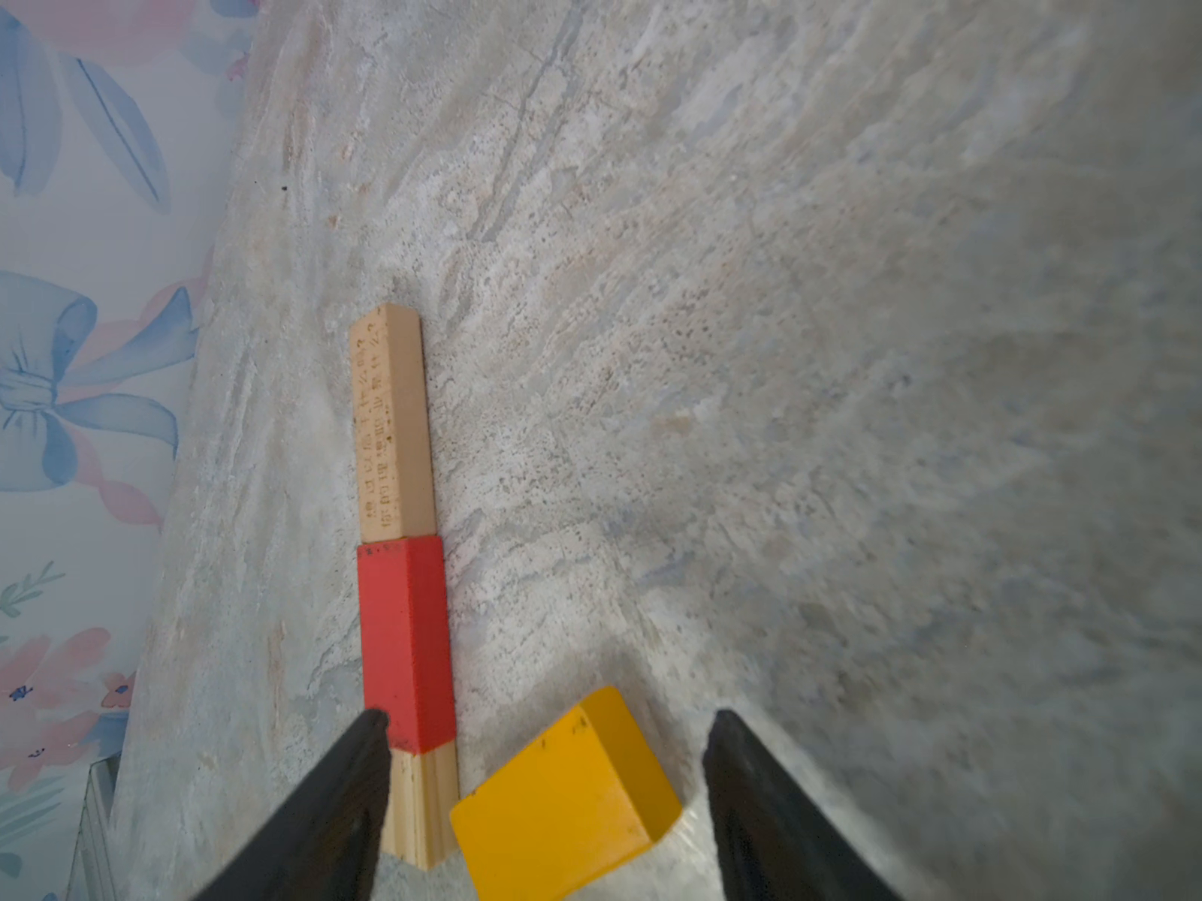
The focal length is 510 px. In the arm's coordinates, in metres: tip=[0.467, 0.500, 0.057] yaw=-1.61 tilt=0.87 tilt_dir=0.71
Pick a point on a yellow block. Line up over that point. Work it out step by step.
Yellow block: at (566, 804)
Going straight down, the gripper lands at: (645, 691)
Error right in the picture: about -0.014 m
Error up in the picture: about -0.023 m
Picture right, in the arm's axes = (cos(yaw), sin(yaw)) = (cos(-1.61), sin(-1.61)) = (-0.039, -0.999)
Picture up, in the arm's axes = (-sin(yaw), cos(yaw)) = (0.999, -0.039)
Move = error right * picture right + error up * picture up = -0.014 * (-0.039, -0.999) + (-0.023) * (0.999, -0.039) = (-0.022, 0.015) m
Goal = tip + move = (0.467, 0.500) + (-0.022, 0.015) = (0.445, 0.515) m
Distance to move = sqrt((-0.022)^2 + 0.015^2) = 0.027 m
Lined up before the move (within 0.02 m)? 0.027 >= 0.02, so no
